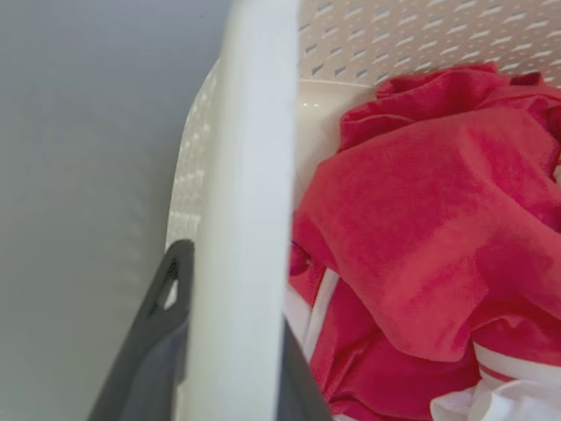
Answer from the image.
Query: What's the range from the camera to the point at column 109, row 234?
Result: It's about 7.5 in away.
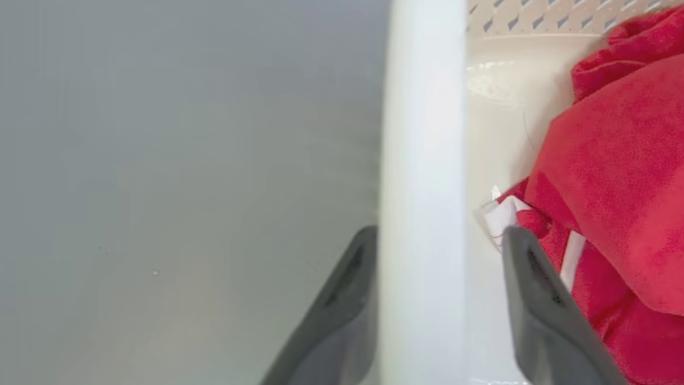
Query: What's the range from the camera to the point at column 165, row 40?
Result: It's about 8.3 in away.
